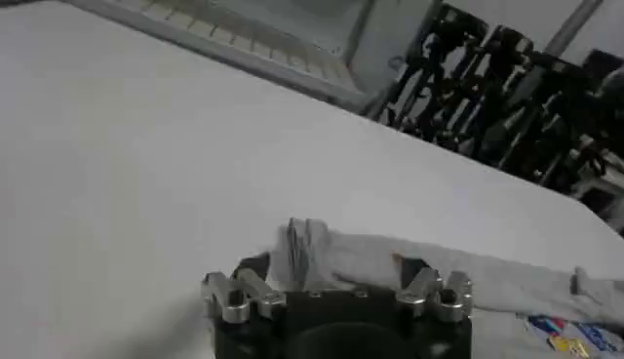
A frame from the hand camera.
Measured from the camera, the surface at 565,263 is 490mm away.
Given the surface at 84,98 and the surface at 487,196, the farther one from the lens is the surface at 487,196.
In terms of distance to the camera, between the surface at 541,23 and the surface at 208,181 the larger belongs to the surface at 541,23.
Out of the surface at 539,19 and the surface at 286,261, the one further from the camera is the surface at 539,19.
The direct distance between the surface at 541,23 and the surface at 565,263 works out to 1599mm.
